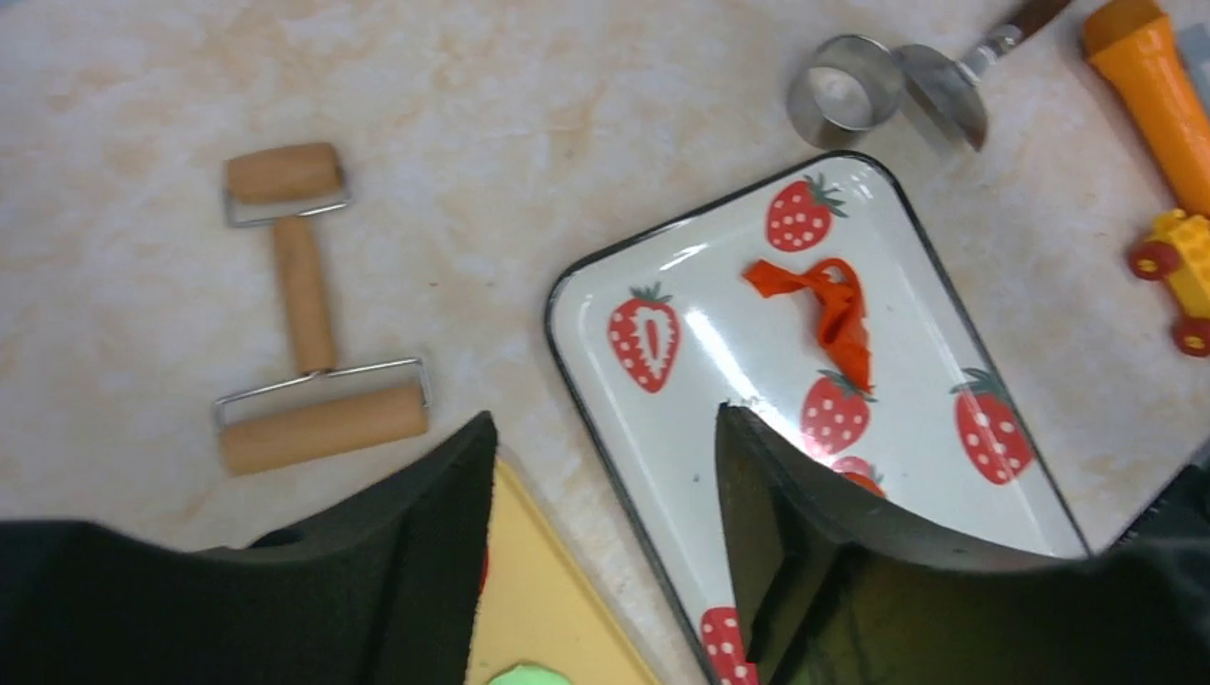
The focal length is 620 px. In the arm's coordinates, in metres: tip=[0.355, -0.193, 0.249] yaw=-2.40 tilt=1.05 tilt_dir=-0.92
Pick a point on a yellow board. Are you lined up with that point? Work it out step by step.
Yellow board: pixel (544, 624)
Where the gripper would land, going straight down: (556, 440)
Offset right in the picture ~ -0.005 m
Offset up in the picture ~ -0.108 m
Picture right, in the arm's axes = (cos(yaw), sin(yaw)) = (cos(-2.40), sin(-2.40)) = (-0.737, -0.675)
Picture up, in the arm's axes = (-sin(yaw), cos(yaw)) = (0.675, -0.737)
Move = offset right * picture right + offset up * picture up = -0.005 * (-0.737, -0.675) + (-0.108) * (0.675, -0.737) = (-0.069, 0.083) m
Goal = tip + move = (0.355, -0.193) + (-0.069, 0.083) = (0.286, -0.110) m
Length of the move = sqrt((-0.069)**2 + 0.083**2) = 0.108 m
Lined up (within 0.02 m)? 0.108 >= 0.02, so no
